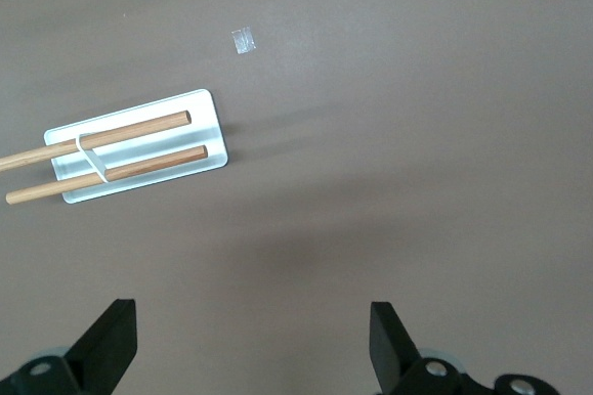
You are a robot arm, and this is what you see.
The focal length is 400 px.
1. In the end effector's frame, what is the left/right and up/down move toward the white tray at (205, 131)? Answer in a sentence.
Lining the jaws up with the white tray at (205, 131) requires a translation of 89 mm to the left and 67 mm up.
2. tell me up or down in the wrist image to point at the small pale scrap at (243, 39)
Answer in a sentence.
To point straight at the small pale scrap at (243, 39), the robot's hand shifts in its camera picture up.
3. Estimate depth: the small pale scrap at (243, 39). Answer in a sentence.
The depth of the small pale scrap at (243, 39) is 513 mm.
4. Which way is the small pale scrap at (243, 39) from the gripper, left or right? Answer in a sentence.
From the hand's current position, the small pale scrap at (243, 39) is to the left.
5. Estimate how far from the lens the white tray at (205, 131) is. Answer in a sentence.
From the viewpoint of this photo, the white tray at (205, 131) is 525 mm away.
